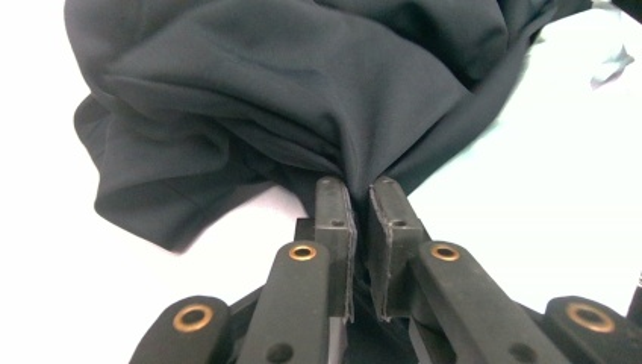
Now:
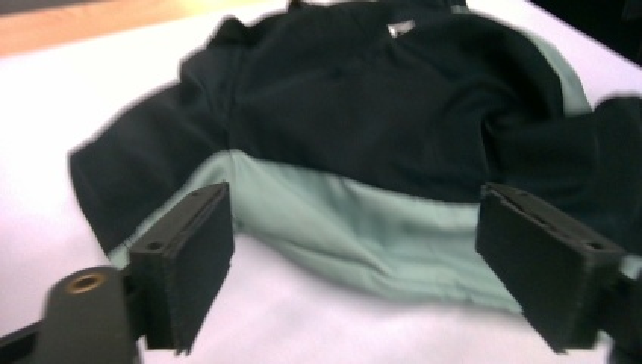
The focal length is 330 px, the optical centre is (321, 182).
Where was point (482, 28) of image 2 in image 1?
out of view
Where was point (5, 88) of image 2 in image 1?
out of view
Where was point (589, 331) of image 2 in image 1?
on the gripper
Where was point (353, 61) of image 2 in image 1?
out of view
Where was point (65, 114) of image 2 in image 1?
out of view
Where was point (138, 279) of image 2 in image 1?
on the gripper
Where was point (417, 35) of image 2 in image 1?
out of view
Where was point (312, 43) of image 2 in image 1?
out of view
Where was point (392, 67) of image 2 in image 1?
out of view
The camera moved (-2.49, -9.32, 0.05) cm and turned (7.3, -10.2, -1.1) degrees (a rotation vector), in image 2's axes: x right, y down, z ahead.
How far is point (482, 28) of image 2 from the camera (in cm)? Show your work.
Same point in image 1: out of view, so can't triangulate
Estimated depth ~ 26.9 cm
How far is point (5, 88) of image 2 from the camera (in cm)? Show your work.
Same point in image 1: out of view, so can't triangulate
Estimated depth ~ 22.9 cm
